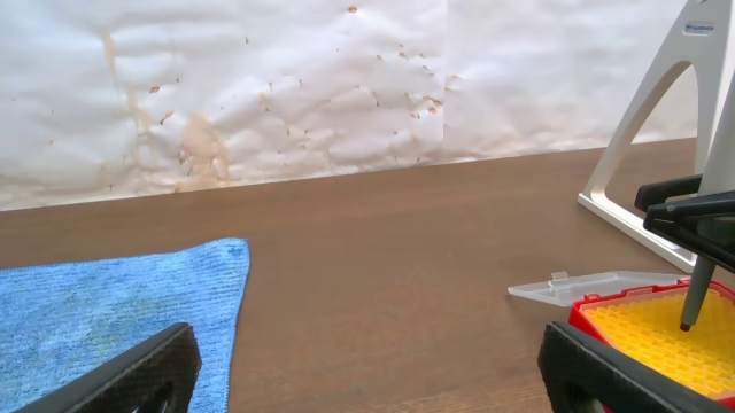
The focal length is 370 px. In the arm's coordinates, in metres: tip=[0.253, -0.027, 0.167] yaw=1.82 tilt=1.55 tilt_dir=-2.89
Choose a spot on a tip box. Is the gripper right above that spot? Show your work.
Tip box: at (649, 344)
Going straight down, the gripper lands: below the picture
Offset right in the picture: about 0.177 m
Offset up in the picture: about 0.110 m
Picture right, in the arm's axes = (cos(yaw), sin(yaw)) = (cos(1.82), sin(1.82)) = (-0.247, 0.969)
Picture up, in the arm's axes = (-sin(yaw), cos(yaw)) = (-0.969, -0.247)
Move = offset right * picture right + offset up * picture up = 0.177 * (-0.247, 0.969) + 0.110 * (-0.969, -0.247) = (-0.150, 0.144) m
Goal = tip + move = (0.253, -0.027) + (-0.150, 0.144) = (0.103, 0.117) m
Distance to move = sqrt((-0.150)^2 + 0.144^2) = 0.208 m
Lined up (within 0.02 m)? 0.208 >= 0.02, so no
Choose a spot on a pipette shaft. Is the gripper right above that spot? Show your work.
Pipette shaft: at (694, 293)
Going straight down, the gripper lands: below the picture
Offset right in the picture: about 0.209 m
Offset up in the picture: about 0.131 m
Picture right, in the arm's axes = (cos(yaw), sin(yaw)) = (cos(1.82), sin(1.82)) = (-0.247, 0.969)
Picture up, in the arm's axes = (-sin(yaw), cos(yaw)) = (-0.969, -0.247)
Move = offset right * picture right + offset up * picture up = 0.209 * (-0.247, 0.969) + 0.131 * (-0.969, -0.247) = (-0.179, 0.170) m
Goal = tip + move = (0.253, -0.027) + (-0.179, 0.170) = (0.074, 0.143) m
Distance to move = sqrt((-0.179)^2 + 0.170^2) = 0.247 m
Lined up (within 0.02 m)? 0.247 >= 0.02, so no
